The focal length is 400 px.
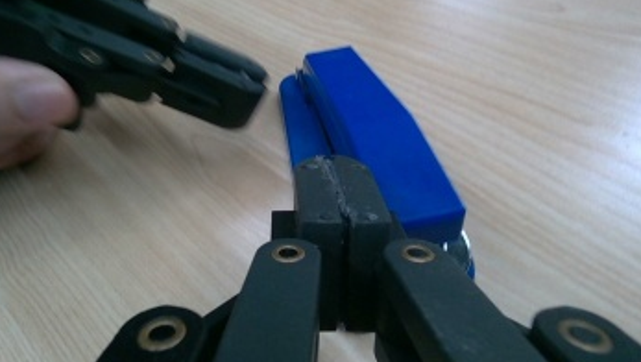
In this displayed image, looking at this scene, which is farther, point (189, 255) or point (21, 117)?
point (189, 255)

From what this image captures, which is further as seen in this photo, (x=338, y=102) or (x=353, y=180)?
(x=338, y=102)

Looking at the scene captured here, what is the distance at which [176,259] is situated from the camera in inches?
6.37

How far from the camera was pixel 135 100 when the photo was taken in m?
0.15

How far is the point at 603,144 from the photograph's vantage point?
19.1 cm

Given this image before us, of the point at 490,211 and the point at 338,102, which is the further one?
the point at 490,211

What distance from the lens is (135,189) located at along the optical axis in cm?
18.4

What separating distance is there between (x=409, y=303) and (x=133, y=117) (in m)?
0.20

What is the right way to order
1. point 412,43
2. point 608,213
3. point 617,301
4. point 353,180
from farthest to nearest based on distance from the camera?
point 412,43 → point 608,213 → point 617,301 → point 353,180

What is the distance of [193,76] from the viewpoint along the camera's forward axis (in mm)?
157

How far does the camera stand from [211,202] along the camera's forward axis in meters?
0.18

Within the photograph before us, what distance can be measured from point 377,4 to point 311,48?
0.07 metres

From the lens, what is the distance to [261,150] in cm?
19.6

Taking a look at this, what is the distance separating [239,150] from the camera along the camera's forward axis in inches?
7.74

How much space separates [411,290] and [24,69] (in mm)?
137

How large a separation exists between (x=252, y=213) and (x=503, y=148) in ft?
0.39

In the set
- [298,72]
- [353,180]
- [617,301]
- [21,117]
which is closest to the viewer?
[353,180]

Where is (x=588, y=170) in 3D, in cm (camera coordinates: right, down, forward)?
(11.7, -0.5, 18.2)

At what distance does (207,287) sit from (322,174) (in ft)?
0.29

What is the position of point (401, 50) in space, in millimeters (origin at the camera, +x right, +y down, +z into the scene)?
(48, -78, 240)

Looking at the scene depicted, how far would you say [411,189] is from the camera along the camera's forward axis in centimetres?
9.2

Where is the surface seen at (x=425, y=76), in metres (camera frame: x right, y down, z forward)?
(0.058, -0.058, 0.225)

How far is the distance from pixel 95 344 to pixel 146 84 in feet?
0.32
